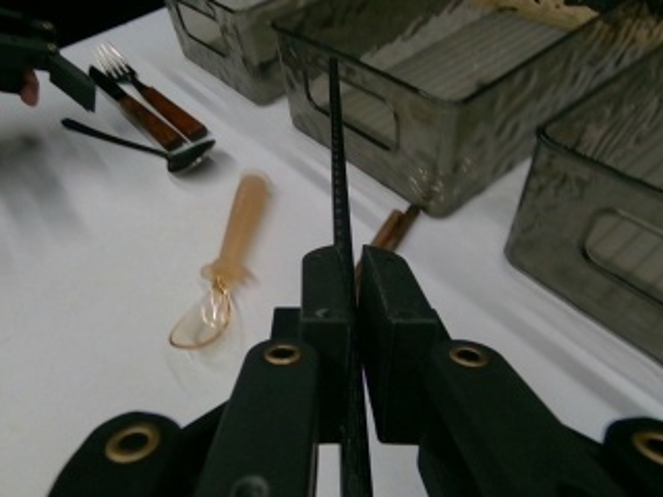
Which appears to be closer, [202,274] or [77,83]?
[202,274]

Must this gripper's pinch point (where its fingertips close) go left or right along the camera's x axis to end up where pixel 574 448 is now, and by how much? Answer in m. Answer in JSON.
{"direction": "right", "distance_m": 0.026}

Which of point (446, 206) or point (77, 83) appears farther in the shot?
point (77, 83)

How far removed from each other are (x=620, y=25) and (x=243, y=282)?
0.849ft

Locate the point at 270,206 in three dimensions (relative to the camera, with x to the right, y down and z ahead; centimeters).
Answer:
(-4.0, -2.7, 28.6)

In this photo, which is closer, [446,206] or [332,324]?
[332,324]

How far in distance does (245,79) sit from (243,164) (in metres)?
0.09

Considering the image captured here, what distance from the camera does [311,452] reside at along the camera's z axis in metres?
0.05

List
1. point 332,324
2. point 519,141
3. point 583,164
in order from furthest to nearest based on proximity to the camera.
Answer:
point 519,141 > point 583,164 > point 332,324

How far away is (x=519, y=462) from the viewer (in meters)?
0.05

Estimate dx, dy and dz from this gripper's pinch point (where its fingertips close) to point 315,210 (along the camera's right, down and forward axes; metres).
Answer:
(-0.012, -0.030, 0.167)

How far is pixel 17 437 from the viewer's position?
0.660 ft

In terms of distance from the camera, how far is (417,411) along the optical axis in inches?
3.04

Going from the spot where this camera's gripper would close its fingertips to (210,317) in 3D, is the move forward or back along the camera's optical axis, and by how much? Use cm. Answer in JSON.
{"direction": "forward", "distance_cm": 12.0}

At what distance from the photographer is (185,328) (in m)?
0.23

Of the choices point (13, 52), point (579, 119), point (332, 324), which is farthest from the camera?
point (13, 52)

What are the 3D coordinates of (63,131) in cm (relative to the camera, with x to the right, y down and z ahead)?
(-23.5, -10.3, 37.9)

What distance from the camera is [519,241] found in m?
0.22

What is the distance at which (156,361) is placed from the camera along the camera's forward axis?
22.1cm

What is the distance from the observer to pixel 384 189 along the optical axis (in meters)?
0.28

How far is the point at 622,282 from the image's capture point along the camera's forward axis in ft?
0.61

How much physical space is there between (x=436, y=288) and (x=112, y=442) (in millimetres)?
197

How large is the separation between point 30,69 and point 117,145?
0.257 feet

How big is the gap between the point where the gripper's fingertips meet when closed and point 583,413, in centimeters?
13.9

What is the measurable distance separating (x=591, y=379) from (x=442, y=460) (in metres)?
0.16

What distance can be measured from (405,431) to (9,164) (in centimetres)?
40.6

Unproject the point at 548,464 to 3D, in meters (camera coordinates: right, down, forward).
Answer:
(0.023, 0.023, 0.050)
